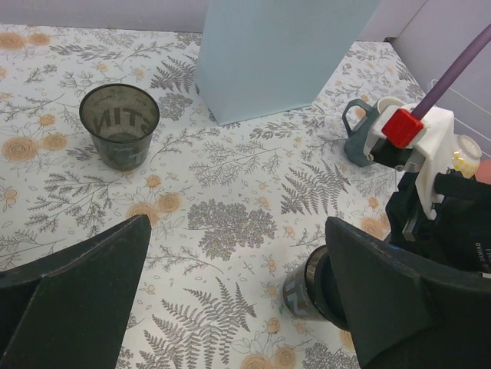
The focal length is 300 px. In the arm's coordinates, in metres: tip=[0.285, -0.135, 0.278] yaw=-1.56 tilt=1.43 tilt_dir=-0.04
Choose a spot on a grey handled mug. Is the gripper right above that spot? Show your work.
Grey handled mug: at (357, 134)
Spot straight below the gripper: (172, 309)
Error right in the picture ≈ 0.277 m
Error up in the picture ≈ 0.288 m
Picture right, in the arm's axes = (cos(yaw), sin(yaw)) = (cos(-1.56), sin(-1.56)) = (0.011, -1.000)
Picture up, in the arm's axes = (-sin(yaw), cos(yaw)) = (1.000, 0.011)
Move = error right · picture right + error up · picture up = 0.277 · (0.011, -1.000) + 0.288 · (1.000, 0.011) = (0.291, -0.274) m
Goal = tip + move = (0.285, -0.135) + (0.291, -0.274) = (0.576, -0.409) m
Length of the move = √(0.291² + (-0.274)²) = 0.400 m
Lined up (within 0.02 m)? 0.400 ≥ 0.02, so no
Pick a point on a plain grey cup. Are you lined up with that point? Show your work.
Plain grey cup: at (120, 114)
Spot straight below the gripper: (172, 309)
Error right in the picture ≈ -0.104 m
Error up in the picture ≈ 0.232 m
Picture right, in the arm's axes = (cos(yaw), sin(yaw)) = (cos(-1.56), sin(-1.56)) = (0.011, -1.000)
Picture up, in the arm's axes = (-sin(yaw), cos(yaw)) = (1.000, 0.011)
Move = error right · picture right + error up · picture up = -0.104 · (0.011, -1.000) + 0.232 · (1.000, 0.011) = (0.231, 0.107) m
Goal = tip + move = (0.285, -0.135) + (0.231, 0.107) = (0.516, -0.028) m
Length of the move = √(0.231² + 0.107²) = 0.255 m
Lined up (within 0.02 m)? 0.255 ≥ 0.02, so no
